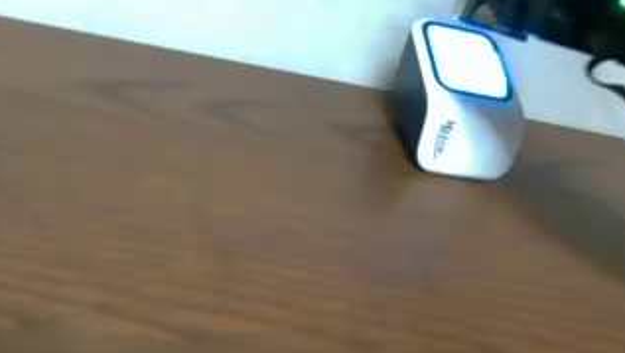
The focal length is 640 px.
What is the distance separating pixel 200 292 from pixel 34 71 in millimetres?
252

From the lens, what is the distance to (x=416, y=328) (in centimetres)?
35.6

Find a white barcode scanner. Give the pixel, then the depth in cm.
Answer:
[468,97], 49.4 cm

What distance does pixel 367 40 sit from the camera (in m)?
0.608

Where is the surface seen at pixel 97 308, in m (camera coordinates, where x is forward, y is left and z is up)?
(0.311, 0.104, -0.065)

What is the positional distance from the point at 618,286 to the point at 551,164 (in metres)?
0.172

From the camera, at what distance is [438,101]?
1.595 feet

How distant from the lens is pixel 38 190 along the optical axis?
0.376 meters

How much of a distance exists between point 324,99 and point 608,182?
281mm

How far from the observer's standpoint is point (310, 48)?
60.7cm

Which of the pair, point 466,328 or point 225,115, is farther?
point 225,115

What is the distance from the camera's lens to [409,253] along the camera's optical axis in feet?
1.363

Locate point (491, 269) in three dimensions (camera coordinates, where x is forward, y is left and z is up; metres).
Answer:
(0.424, -0.122, -0.063)

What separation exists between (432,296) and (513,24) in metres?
0.177

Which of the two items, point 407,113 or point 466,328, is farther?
point 407,113

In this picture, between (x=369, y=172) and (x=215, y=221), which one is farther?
(x=369, y=172)

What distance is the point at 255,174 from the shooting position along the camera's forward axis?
1.478 feet

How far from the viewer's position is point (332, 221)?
1.392 ft
